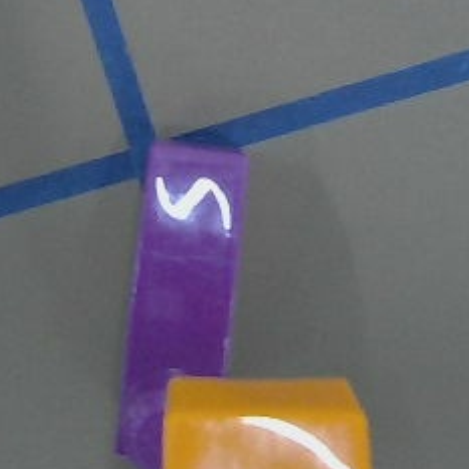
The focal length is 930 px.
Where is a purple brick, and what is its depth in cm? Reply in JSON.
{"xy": [196, 186], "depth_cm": 28.3}
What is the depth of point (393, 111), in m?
0.306
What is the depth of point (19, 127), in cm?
31.1
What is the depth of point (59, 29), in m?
0.307
